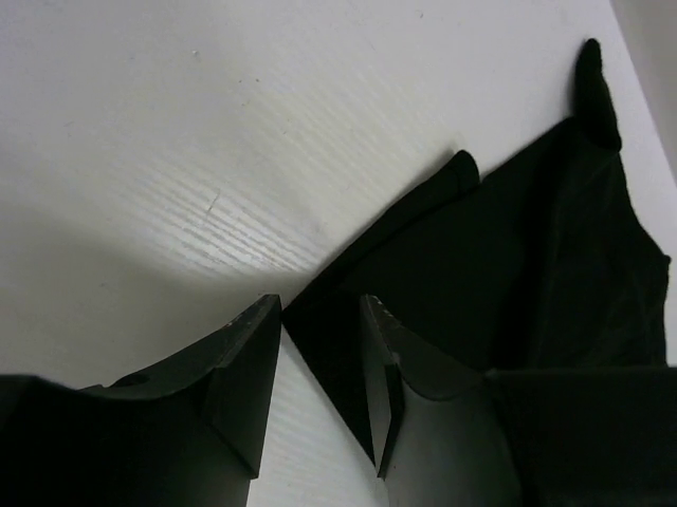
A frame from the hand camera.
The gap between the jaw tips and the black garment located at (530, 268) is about 15 centimeters.
